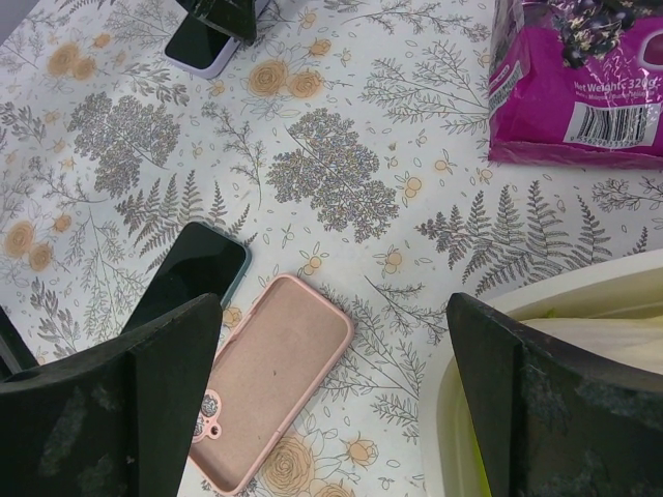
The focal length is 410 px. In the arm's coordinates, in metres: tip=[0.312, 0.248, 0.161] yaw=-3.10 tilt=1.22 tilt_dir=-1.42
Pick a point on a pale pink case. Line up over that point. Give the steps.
Pale pink case: pixel (293, 335)
Where the gripper would land: (392, 347)
Gap right in the image ≈ -0.072 m
Gap up in the image ≈ 0.011 m
Image right, in the arm's axes = (cos(yaw), sin(yaw)) = (cos(-3.10), sin(-3.10)) = (-0.999, -0.042)
Image up, in the arm's axes = (-sin(yaw), cos(yaw)) = (0.042, -0.999)
Move = gap right × image right + gap up × image up = -0.072 × (-0.999, -0.042) + 0.011 × (0.042, -0.999) = (0.072, -0.008) m
Goal = tip + move = (0.312, 0.248) + (0.072, -0.008) = (0.384, 0.240) m
Distance to move = √(0.072² + (-0.008)²) = 0.072 m
Lined up already (within 0.02 m)? 0.072 ≥ 0.02, so no
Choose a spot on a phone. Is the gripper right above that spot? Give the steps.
Phone: pixel (205, 263)
Where the gripper would land: (392, 347)
Gap right in the image ≈ -0.147 m
Gap up in the image ≈ 0.071 m
Image right, in the arm's axes = (cos(yaw), sin(yaw)) = (cos(-3.10), sin(-3.10)) = (-0.999, -0.042)
Image up, in the arm's axes = (-sin(yaw), cos(yaw)) = (0.042, -0.999)
Move = gap right × image right + gap up × image up = -0.147 × (-0.999, -0.042) + 0.071 × (0.042, -0.999) = (0.150, -0.065) m
Goal = tip + move = (0.312, 0.248) + (0.150, -0.065) = (0.462, 0.183) m
Distance to move = √(0.150² + (-0.065)²) = 0.163 m
Lined up (within 0.02 m)? 0.163 ≥ 0.02, so no
